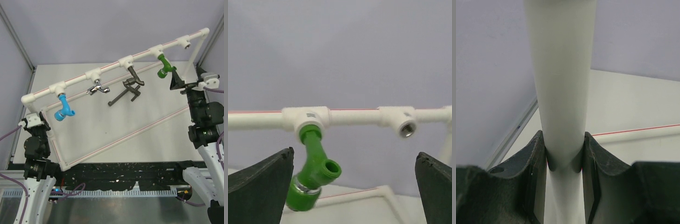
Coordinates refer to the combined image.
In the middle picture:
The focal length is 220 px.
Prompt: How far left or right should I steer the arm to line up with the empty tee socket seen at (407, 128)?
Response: right 3.2 inches

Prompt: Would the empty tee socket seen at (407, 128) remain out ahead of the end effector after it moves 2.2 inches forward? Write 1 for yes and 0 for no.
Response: 1

